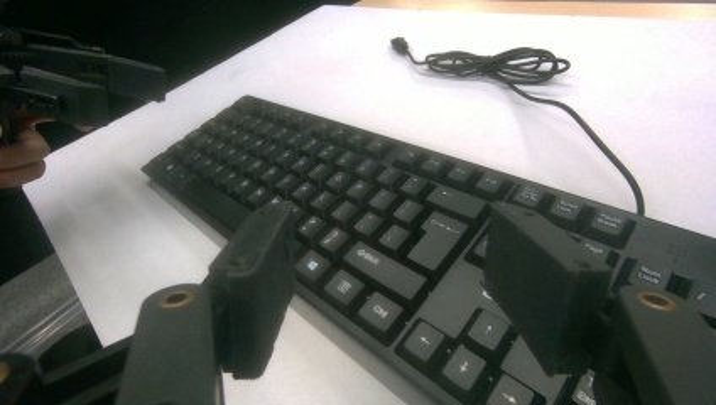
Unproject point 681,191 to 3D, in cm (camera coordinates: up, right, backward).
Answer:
(0.6, 17.9, -20.1)

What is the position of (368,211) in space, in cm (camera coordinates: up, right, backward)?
(-0.6, 0.7, -22.2)

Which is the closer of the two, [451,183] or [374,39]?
[451,183]

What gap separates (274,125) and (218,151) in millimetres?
52

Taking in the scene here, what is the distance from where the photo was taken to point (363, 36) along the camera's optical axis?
1.569 feet

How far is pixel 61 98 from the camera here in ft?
0.664

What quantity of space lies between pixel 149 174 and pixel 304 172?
0.510 feet

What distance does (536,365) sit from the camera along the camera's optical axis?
0.463 feet

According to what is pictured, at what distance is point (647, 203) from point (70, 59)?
378 mm

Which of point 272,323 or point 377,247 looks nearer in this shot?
point 272,323

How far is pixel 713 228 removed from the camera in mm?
182

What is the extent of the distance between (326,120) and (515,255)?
24.3 cm

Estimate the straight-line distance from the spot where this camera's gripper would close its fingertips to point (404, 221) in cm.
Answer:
9.4

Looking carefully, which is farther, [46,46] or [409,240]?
[46,46]

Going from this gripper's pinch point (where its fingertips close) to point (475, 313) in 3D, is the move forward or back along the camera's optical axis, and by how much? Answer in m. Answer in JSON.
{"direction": "forward", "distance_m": 0.049}

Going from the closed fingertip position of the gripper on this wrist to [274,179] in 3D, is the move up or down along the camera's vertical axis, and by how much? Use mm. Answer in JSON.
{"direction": "up", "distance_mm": 23}

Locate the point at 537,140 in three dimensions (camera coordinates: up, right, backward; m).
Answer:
(0.044, 0.128, -0.259)

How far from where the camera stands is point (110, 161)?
1.262ft

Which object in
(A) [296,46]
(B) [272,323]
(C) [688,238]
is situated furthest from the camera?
(A) [296,46]

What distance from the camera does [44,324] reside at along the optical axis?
3.582 feet

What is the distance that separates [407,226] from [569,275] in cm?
13.9

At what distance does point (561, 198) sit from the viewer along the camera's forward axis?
0.623 feet

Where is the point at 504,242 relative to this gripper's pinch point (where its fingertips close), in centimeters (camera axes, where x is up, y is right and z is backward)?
(-0.3, 2.5, 2.7)

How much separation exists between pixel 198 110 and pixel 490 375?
1.341ft

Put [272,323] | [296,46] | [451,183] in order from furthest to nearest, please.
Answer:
[296,46]
[451,183]
[272,323]

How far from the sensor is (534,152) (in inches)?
9.87

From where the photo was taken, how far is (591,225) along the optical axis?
0.174 meters
